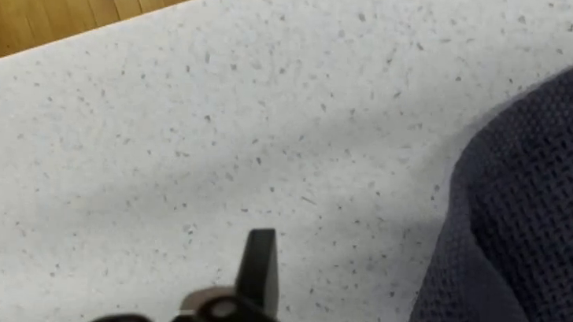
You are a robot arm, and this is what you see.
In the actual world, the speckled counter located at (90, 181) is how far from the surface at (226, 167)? approx. 2.9 inches
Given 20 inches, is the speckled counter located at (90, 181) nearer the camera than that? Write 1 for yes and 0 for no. 1
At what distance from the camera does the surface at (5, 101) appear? approx. 11.3 inches
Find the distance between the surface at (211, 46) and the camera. approx. 9.4 inches
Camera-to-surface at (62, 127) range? approx. 11.0 inches
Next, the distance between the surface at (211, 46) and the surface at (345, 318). approx. 5.1 inches
